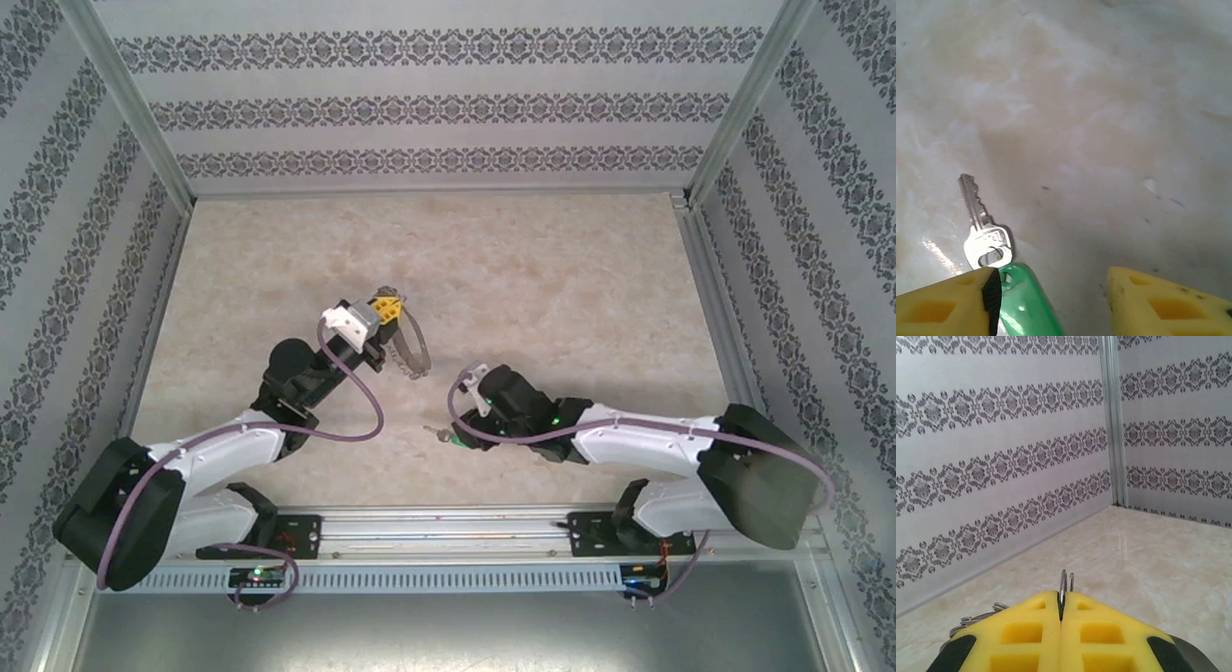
end effector lateral offset to the key located at (985,232): Left by 1.3 inches
the key located at (985,232) depth estimate: 5.6 inches
